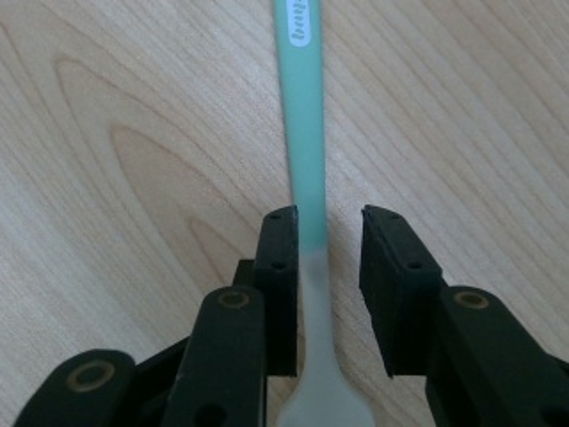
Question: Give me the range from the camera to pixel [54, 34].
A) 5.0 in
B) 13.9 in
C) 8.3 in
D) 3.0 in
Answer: A

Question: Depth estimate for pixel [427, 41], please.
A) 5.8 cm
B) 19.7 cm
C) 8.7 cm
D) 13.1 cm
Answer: D

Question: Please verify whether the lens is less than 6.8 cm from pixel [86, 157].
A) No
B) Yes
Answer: A

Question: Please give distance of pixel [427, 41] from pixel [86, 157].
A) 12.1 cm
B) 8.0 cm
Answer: A

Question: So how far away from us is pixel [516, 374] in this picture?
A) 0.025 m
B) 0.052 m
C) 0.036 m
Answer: B

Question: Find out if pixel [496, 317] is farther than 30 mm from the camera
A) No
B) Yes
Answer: B

